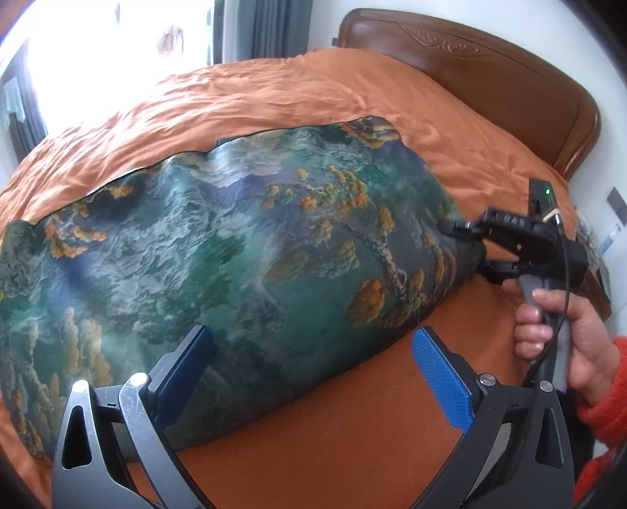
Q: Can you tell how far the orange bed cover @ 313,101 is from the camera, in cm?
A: 54 cm.
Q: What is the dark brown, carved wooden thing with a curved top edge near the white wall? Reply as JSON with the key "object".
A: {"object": "headboard"}
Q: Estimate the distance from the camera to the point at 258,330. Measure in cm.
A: 14 cm.
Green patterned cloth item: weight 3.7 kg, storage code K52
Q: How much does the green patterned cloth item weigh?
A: 3.7 kg
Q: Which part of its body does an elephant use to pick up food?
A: Its trunk
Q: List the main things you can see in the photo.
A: There is a bed with orange bedding, a wooden headboard, a green and blue patterned cloth item, curtains by a bright window, and a hand holding a black device.
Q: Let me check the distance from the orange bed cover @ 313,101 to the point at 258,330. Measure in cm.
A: 61 cm.
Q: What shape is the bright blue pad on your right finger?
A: Roughly rectangular
